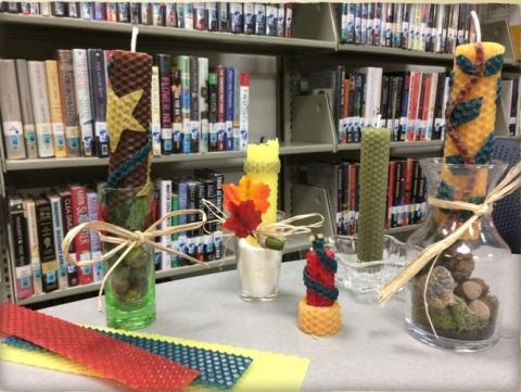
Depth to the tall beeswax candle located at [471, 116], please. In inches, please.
Close to 24.9 in.

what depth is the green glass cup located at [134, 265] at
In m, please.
0.671 m.

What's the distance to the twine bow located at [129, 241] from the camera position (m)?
Its depth is about 0.656 m.

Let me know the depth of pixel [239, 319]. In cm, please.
The camera is 71.3 cm from pixel [239, 319].

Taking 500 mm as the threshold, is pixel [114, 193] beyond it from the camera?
yes

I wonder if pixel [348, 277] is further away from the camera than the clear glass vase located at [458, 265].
yes

